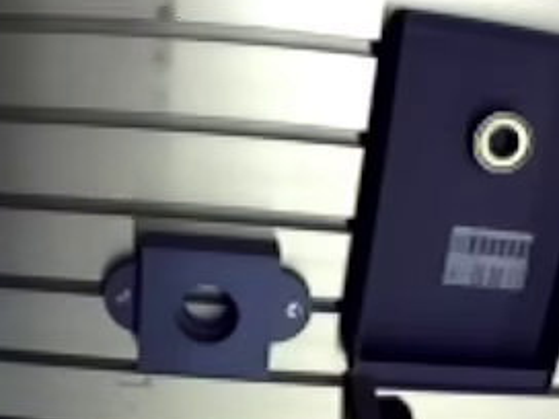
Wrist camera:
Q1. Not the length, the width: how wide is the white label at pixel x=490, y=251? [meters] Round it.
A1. 0.04 m

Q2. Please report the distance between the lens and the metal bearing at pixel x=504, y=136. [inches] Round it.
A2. 16 in

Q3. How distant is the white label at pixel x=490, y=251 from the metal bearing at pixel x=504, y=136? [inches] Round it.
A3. 3 in

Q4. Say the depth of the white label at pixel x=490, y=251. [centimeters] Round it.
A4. 44 cm

